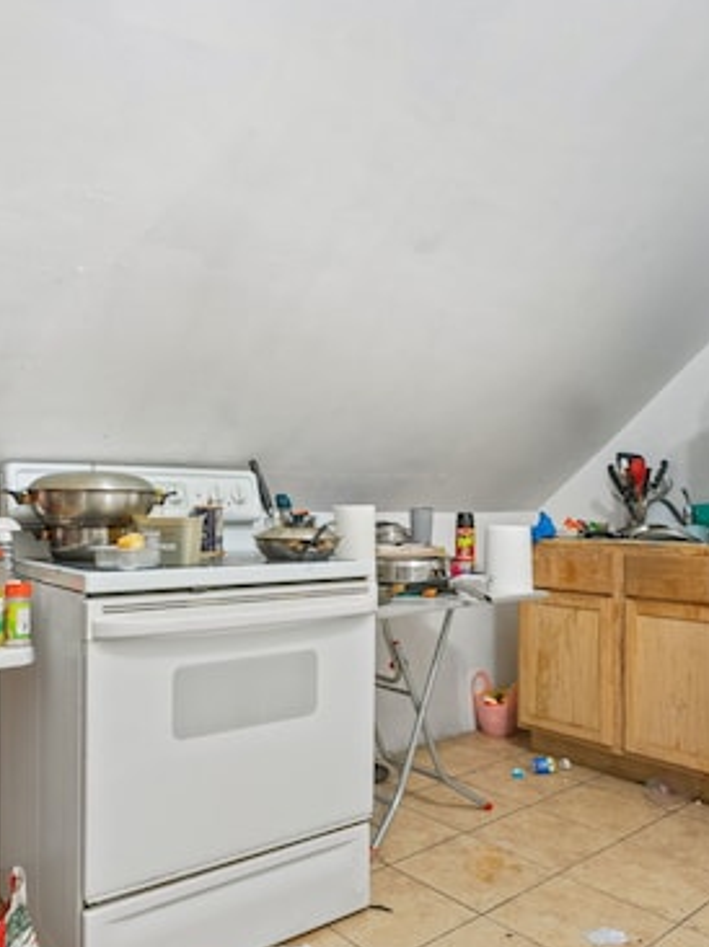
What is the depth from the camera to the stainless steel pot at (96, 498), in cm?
173.7
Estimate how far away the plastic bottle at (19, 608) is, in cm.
160.1
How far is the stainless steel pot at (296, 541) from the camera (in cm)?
189.6
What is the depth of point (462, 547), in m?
2.510
